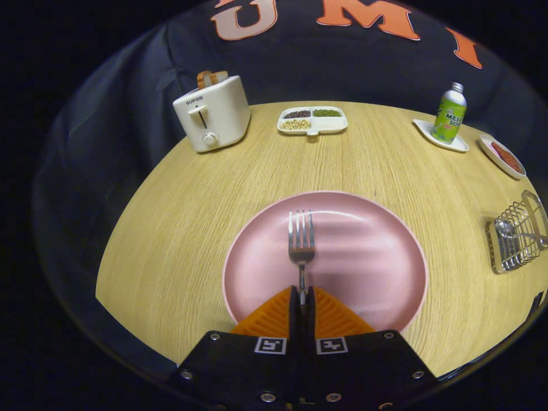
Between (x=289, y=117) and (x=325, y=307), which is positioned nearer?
(x=325, y=307)

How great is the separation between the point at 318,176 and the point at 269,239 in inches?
5.70

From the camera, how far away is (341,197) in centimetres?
22.0

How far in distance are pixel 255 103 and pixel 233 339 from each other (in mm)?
897

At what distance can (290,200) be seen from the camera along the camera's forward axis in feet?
0.738

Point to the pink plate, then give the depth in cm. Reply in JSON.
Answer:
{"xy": [367, 252], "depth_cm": 18.4}

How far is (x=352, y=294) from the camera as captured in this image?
0.159 meters

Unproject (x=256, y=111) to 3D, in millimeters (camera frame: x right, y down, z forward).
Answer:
(-74, -367, 561)

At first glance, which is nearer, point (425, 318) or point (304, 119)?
point (425, 318)

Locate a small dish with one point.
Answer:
(502, 155)

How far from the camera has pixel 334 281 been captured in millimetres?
173

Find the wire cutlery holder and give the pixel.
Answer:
[516,236]

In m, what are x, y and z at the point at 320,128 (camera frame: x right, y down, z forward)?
(0.095, -0.195, 0.367)

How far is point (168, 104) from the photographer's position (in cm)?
63.0

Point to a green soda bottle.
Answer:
[449, 113]

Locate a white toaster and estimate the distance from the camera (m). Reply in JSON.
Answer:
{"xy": [212, 113], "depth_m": 0.327}

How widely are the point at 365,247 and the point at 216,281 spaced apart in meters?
0.187

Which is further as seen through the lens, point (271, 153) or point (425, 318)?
point (271, 153)

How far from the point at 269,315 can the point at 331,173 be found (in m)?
0.256

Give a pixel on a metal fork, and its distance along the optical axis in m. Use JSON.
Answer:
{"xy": [301, 240], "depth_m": 0.207}

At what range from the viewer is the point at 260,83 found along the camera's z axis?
24.61 inches

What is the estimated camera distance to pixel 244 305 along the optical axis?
168mm

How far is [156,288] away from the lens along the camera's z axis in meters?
0.217
